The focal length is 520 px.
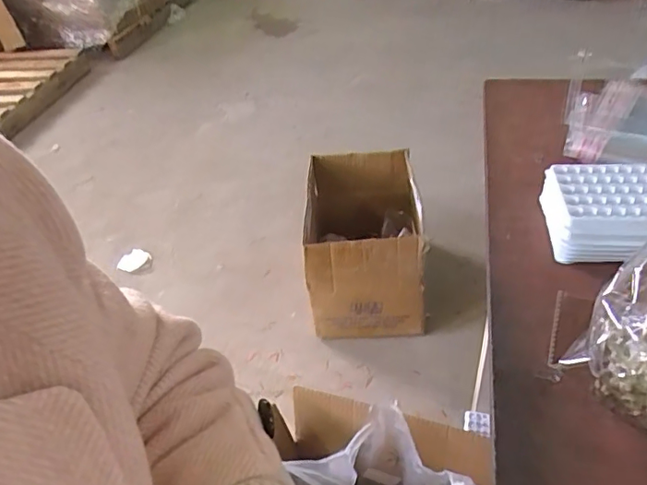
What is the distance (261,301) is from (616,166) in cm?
107.9

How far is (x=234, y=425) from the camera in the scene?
31.4 centimetres

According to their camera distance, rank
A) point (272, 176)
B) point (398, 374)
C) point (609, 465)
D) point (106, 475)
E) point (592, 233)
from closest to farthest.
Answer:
1. point (106, 475)
2. point (609, 465)
3. point (592, 233)
4. point (398, 374)
5. point (272, 176)

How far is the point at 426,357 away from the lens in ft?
4.137

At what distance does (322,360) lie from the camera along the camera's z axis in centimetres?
127.6

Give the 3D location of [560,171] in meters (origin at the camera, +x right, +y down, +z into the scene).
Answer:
(0.230, -0.069, 0.501)

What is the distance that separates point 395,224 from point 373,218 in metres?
0.269

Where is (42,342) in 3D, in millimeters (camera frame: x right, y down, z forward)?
(-116, 41, 219)

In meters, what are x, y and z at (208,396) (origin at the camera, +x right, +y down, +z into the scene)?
(-0.072, 0.097, 0.330)

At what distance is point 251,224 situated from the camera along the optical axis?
67.01 inches

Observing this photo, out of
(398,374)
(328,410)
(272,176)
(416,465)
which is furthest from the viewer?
(272,176)

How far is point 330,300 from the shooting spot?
121.9 cm

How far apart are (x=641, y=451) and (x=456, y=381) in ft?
2.903

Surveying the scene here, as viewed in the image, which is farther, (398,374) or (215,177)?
(215,177)

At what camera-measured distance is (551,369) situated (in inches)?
15.04

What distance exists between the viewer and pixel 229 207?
71.96 inches

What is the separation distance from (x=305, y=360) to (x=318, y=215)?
0.439 m

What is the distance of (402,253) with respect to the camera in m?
1.136

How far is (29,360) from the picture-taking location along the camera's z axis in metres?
0.218

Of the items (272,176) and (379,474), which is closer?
(379,474)

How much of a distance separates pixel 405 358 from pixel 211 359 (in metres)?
0.971

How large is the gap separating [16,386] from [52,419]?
20 mm

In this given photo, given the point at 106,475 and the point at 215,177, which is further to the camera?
the point at 215,177
